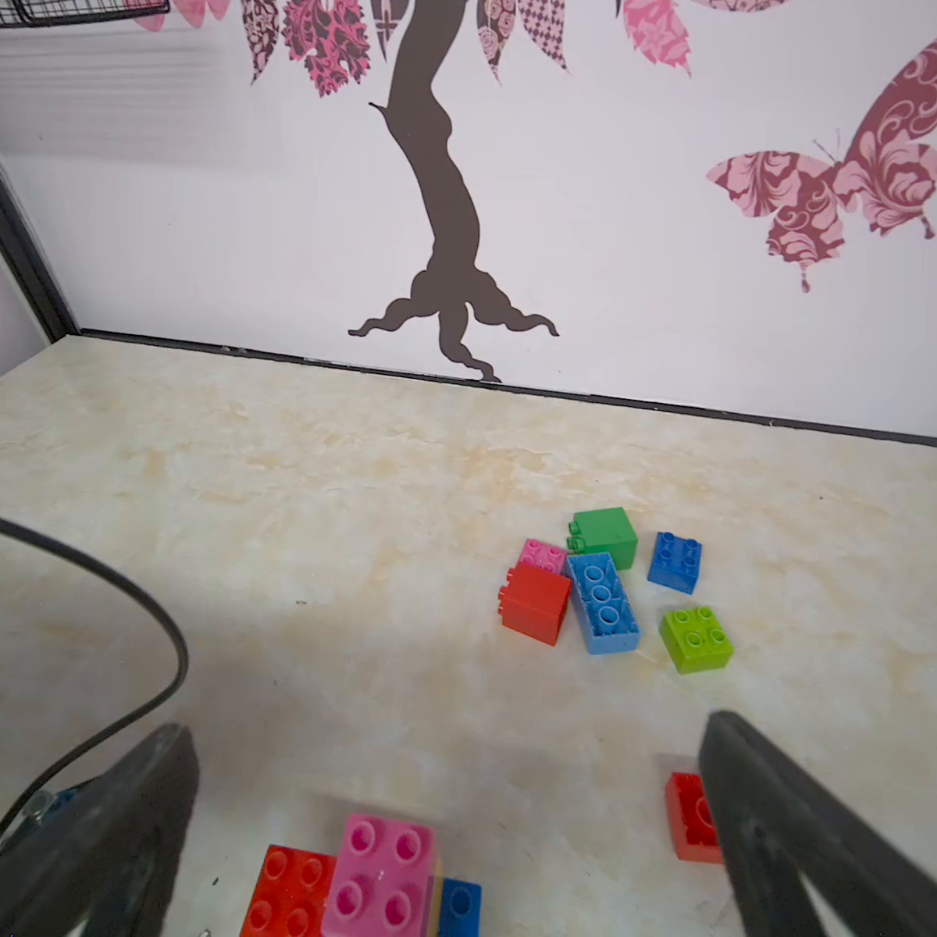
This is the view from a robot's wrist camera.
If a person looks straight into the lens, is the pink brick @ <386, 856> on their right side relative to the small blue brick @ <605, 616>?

yes

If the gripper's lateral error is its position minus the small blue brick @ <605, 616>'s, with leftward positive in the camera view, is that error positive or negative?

positive

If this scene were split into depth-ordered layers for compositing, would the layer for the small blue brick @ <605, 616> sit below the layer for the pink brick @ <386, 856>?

yes

